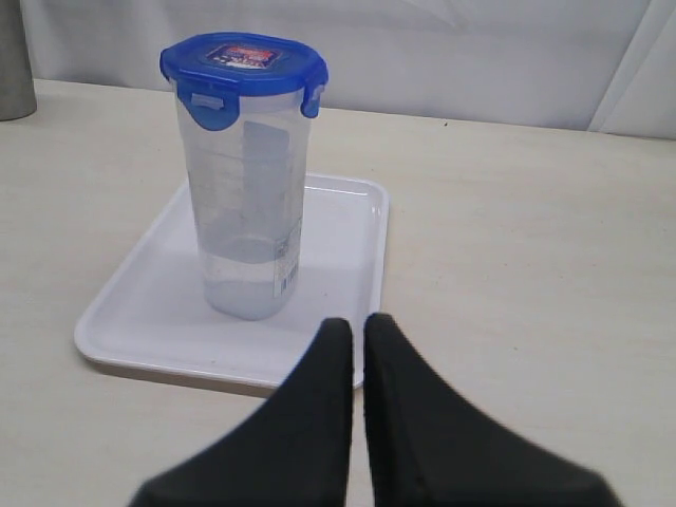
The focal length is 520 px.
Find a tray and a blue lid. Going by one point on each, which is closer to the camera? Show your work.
Tray: pixel (149, 321), depth ≈ 37.0 cm
Blue lid: pixel (214, 68), depth ≈ 26.2 cm
Compare the depths: 26.2 < 37.0
Closer: blue lid
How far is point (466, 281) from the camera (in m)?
0.44
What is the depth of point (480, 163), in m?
0.62
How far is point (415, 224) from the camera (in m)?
0.50
